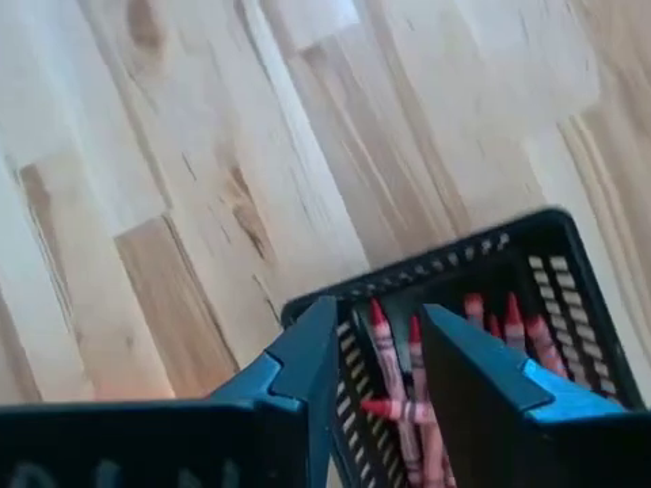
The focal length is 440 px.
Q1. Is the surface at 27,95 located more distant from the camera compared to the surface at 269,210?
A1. Yep

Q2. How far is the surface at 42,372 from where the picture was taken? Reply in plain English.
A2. The surface at 42,372 sits about 27.7cm away.

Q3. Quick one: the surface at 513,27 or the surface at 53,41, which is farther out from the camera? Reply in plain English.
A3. I'd go with the surface at 53,41.

